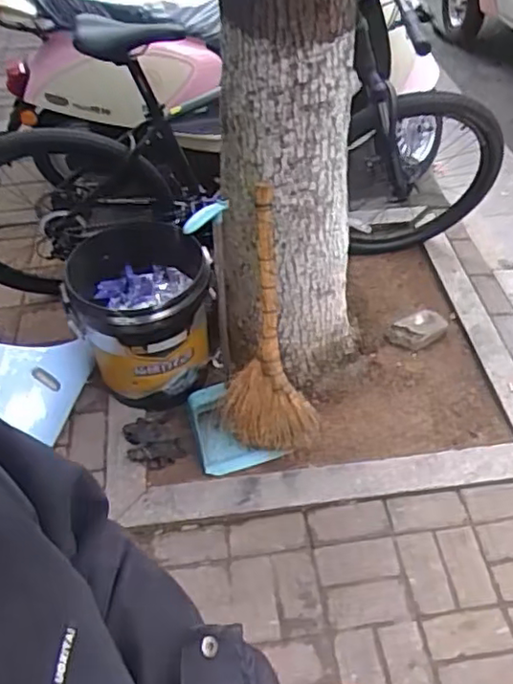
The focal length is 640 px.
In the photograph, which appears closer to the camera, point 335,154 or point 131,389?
point 335,154

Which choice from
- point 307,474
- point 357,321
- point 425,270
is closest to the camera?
point 307,474

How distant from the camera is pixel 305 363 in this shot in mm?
1849

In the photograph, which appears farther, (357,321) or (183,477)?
(357,321)

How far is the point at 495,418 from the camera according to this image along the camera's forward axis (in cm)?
184.9

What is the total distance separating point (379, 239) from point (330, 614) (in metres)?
1.387

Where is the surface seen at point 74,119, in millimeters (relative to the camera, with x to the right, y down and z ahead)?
(-591, -723, 2085)

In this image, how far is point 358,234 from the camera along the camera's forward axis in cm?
236.0

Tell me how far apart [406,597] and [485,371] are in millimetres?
790

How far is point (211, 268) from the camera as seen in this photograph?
1.698 metres

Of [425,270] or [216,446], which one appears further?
[425,270]

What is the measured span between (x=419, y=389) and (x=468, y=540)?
0.503m

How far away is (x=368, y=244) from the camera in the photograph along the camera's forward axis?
2369 millimetres

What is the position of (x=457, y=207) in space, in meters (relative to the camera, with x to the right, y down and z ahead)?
(0.705, -0.474, 2.243)

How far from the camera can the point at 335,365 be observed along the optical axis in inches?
75.15

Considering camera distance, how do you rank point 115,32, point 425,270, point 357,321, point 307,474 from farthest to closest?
point 425,270
point 357,321
point 307,474
point 115,32

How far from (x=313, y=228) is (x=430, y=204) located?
1030mm

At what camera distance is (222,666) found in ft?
1.438

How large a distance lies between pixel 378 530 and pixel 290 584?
25.6cm

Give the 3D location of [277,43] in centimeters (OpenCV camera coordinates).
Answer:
(4.0, -58.5, 125.2)

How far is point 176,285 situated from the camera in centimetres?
181.5

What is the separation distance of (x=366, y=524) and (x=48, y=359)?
0.965 m

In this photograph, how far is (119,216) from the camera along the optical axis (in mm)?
1868
